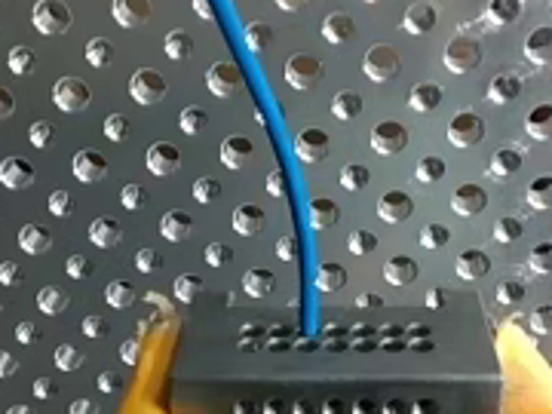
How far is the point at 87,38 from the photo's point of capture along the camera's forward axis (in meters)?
0.235

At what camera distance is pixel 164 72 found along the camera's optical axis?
0.777 ft

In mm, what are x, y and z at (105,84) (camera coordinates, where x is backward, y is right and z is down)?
(-239, -43, -31)

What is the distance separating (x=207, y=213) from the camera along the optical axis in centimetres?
25.3

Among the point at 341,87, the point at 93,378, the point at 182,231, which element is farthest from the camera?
the point at 93,378

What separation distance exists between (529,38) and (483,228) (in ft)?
0.174

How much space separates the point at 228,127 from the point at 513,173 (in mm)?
76

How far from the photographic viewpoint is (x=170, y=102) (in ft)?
0.788

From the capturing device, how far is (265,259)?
0.258m

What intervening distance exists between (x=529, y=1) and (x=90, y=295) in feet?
0.473

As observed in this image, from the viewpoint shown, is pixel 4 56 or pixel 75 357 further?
pixel 75 357

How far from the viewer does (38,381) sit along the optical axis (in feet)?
0.932

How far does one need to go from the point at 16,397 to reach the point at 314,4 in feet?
0.495

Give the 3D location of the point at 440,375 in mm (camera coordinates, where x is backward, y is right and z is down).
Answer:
(-117, 21, 22)

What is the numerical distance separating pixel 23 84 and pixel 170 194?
47 millimetres

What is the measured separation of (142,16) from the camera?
0.234 metres

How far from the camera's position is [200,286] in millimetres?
265

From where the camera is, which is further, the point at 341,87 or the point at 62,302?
the point at 62,302

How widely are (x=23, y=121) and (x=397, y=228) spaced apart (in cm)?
10.3

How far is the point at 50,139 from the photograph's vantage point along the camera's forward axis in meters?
0.249

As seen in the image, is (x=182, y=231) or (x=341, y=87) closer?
(x=341, y=87)

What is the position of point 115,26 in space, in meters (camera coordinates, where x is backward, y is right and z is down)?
(-0.233, -0.040, -0.045)

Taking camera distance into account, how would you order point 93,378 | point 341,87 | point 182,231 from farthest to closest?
point 93,378 > point 182,231 > point 341,87
